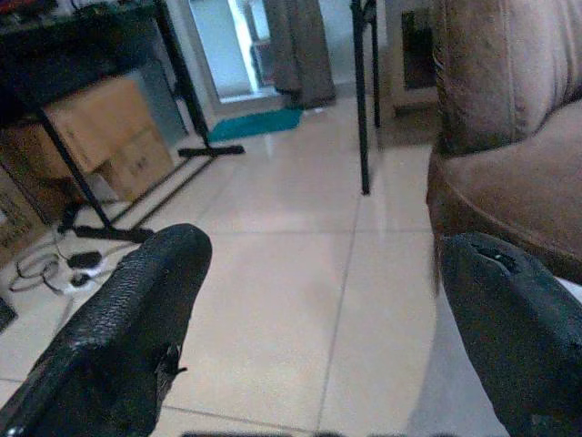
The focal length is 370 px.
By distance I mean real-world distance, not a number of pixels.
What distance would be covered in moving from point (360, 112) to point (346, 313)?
55.4 cm

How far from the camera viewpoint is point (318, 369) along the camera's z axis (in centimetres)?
72.0

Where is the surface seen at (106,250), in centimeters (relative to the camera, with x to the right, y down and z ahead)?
(-62.6, 9.7, 119.8)

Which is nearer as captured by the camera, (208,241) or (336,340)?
(208,241)

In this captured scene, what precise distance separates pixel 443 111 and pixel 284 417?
576 millimetres

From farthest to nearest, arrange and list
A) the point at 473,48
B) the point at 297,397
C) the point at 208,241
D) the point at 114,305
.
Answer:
the point at 297,397 > the point at 473,48 > the point at 208,241 > the point at 114,305

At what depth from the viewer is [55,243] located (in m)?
1.304

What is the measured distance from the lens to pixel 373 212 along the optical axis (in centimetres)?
108.5

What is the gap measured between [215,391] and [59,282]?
0.697 metres

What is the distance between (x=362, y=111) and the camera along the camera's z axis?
3.342ft

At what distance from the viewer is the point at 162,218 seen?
1.311m

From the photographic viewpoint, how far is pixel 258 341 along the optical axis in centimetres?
79.7

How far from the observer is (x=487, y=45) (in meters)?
0.476

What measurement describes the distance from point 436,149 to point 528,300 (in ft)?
1.897

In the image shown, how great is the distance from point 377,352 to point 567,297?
2.331 feet

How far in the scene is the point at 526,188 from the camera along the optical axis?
0.454 meters

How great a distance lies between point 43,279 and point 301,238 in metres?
0.827

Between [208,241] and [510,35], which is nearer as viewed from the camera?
[208,241]

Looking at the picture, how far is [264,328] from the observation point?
2.702ft

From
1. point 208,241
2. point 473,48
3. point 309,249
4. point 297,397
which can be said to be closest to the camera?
point 208,241

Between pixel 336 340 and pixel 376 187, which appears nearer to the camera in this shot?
pixel 336 340

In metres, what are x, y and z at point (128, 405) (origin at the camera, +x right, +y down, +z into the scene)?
(-0.029, 0.032, 0.063)

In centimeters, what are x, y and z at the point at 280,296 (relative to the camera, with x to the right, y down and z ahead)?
(-4.0, 18.2, 89.0)
